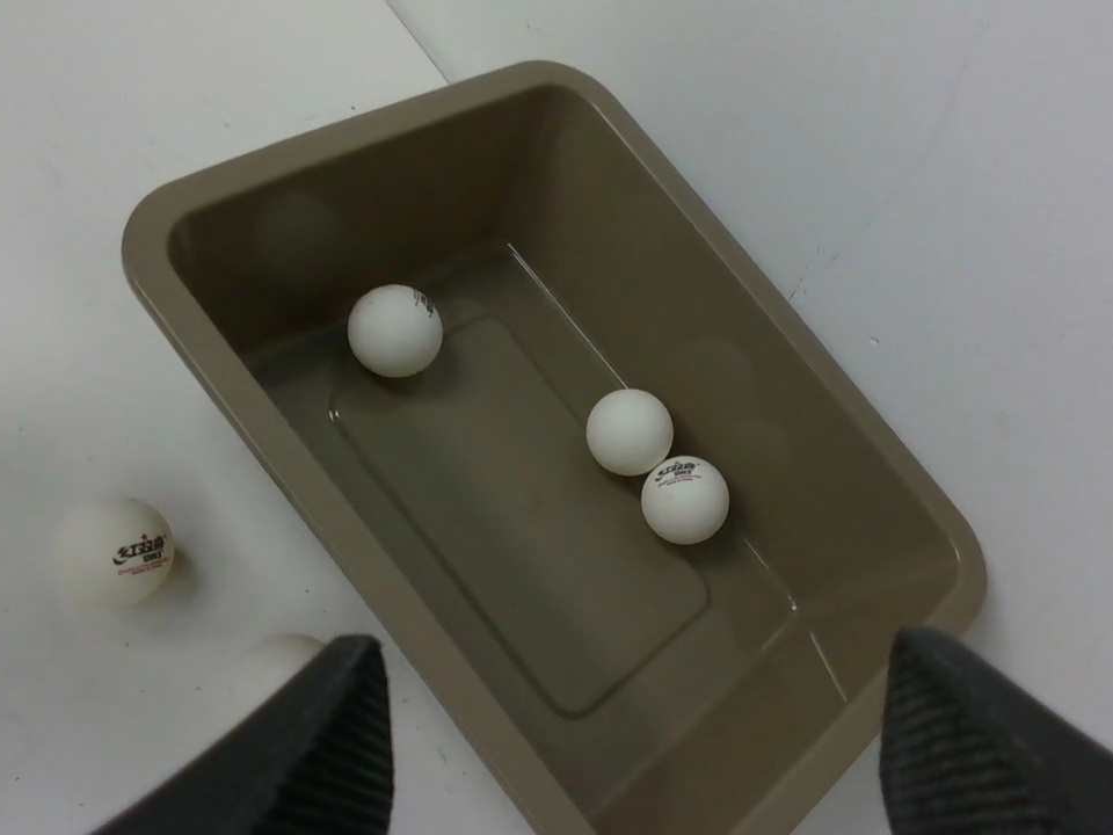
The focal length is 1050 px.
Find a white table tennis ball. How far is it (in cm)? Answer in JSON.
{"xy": [394, 328], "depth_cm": 44.3}
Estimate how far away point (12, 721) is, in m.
0.358
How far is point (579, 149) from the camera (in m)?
0.479
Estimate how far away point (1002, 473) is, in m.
0.432
